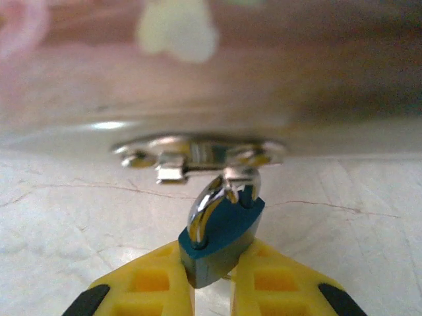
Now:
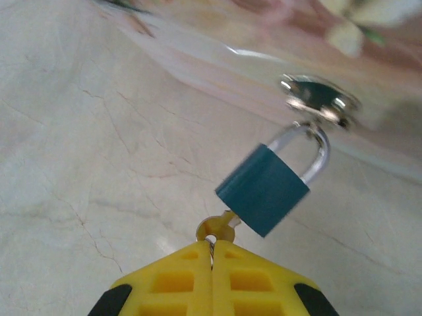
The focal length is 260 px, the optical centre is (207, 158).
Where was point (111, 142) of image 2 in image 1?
out of view
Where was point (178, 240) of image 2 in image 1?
[54, 264]
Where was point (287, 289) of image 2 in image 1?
on the gripper
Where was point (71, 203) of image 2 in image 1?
out of view
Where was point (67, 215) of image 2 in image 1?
out of view
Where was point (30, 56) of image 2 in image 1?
out of view
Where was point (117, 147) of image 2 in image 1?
out of view
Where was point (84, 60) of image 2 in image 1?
out of view
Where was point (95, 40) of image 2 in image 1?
out of view
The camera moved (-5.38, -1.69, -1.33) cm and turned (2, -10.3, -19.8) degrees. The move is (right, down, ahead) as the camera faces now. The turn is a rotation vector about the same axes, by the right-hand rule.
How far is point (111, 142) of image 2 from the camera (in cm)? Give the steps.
Match in image 1: out of view, so can't triangulate
Estimated depth ≈ 20.4 cm
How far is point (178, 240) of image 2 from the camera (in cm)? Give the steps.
Match in image 1: (54, 264)
Lens distortion: small
Corrected for the turn = (54, 264) rotated by (-2, 10.3, 19.8) degrees = (84, 218)
Parallax in x = 84 - 178 = -94 px
Pixels from centre = 84 - 207 = -123 px
Depth = (focal length · move right - pixels from centre · move ahead) / parallax = (260 · (-5.38) - (-123) · (-1.33)) / (-94) = (-1398.8 - 163.59) / (-94) = -1562.39 / (-94) = 16.6 cm
